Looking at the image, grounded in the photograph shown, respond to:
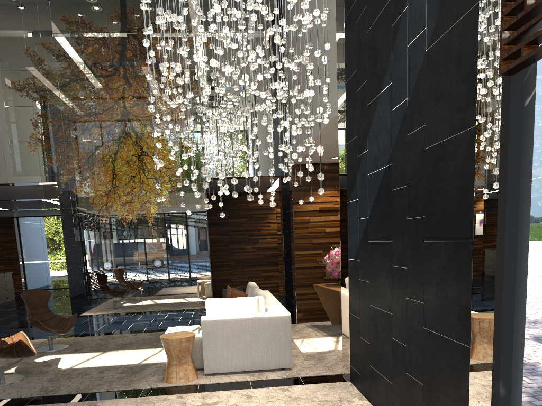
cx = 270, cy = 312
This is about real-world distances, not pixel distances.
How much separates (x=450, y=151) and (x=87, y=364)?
5144 mm

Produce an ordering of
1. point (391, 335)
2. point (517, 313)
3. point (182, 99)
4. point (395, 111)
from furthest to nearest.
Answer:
1. point (391, 335)
2. point (395, 111)
3. point (182, 99)
4. point (517, 313)

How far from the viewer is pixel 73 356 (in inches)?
256

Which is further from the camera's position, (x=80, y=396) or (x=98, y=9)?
(x=98, y=9)

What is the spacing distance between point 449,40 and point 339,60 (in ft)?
7.75

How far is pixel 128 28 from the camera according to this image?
7.66m

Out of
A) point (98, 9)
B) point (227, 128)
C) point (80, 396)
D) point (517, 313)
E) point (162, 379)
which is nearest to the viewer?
point (517, 313)

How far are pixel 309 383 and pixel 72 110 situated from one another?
6.35m

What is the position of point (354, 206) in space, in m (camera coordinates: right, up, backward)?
(0.79, 1.00, -4.31)

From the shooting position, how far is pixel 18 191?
9898 millimetres

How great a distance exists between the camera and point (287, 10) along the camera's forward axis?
7.29 meters

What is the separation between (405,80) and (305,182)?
4960mm

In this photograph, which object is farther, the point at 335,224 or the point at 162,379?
the point at 335,224

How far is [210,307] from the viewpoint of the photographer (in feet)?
17.6

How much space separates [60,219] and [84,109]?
35.5 feet

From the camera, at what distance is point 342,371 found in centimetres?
521

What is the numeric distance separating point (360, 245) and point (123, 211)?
17.4 ft

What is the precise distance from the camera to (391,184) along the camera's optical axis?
3.36 m

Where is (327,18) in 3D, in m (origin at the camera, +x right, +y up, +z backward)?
(0.61, 3.15, -4.87)

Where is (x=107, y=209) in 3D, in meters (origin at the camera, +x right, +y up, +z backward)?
(-2.89, 1.83, -8.06)

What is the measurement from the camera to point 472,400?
7.94 ft

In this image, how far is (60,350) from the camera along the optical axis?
22.6 ft

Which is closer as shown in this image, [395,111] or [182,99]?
[182,99]
